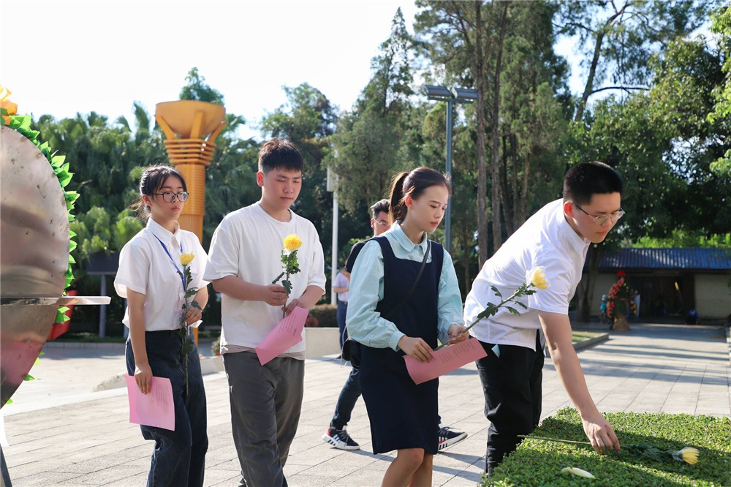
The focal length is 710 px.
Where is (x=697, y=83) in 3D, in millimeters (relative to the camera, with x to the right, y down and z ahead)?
(10935, -5257, 23328)

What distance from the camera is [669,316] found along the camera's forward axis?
41344mm

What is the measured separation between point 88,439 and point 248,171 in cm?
2653

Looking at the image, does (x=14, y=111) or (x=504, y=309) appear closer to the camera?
(x=14, y=111)

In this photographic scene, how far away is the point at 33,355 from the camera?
268 centimetres

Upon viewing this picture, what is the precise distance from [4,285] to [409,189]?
1.80 meters

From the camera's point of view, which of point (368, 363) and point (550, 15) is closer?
point (368, 363)

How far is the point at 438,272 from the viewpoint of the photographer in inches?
138

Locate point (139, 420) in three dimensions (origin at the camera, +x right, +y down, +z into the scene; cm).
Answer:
(-110, 87, 346)

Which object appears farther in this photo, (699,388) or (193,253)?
(699,388)

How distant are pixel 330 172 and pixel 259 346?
78.4ft

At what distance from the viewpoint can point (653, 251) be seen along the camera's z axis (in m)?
42.2

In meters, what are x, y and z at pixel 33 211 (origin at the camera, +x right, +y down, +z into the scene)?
(-1.20, -0.12, 2.57)

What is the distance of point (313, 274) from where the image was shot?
13.1 feet

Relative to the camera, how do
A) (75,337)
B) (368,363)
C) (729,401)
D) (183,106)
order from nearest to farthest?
(368,363), (729,401), (183,106), (75,337)

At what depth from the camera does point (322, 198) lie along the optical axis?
40.9m

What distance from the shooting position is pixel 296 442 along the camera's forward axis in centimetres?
636

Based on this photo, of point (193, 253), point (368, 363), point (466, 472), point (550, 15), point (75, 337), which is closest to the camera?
point (368, 363)

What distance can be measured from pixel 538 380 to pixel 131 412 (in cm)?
213

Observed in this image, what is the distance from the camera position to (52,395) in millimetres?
11586

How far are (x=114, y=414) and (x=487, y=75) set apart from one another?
19758 mm

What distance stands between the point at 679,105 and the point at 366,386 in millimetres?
23578

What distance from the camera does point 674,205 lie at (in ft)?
96.3
